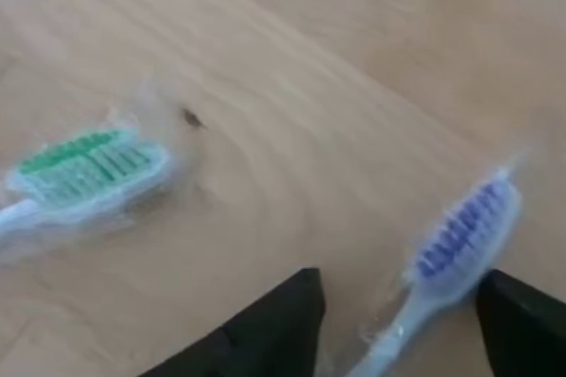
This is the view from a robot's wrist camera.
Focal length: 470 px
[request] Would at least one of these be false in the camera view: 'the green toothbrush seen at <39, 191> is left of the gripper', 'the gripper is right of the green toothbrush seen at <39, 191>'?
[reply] No
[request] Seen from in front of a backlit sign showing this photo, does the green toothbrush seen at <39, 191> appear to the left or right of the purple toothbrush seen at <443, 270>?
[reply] Left
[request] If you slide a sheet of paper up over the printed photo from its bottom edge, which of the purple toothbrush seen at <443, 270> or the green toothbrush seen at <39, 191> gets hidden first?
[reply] The purple toothbrush
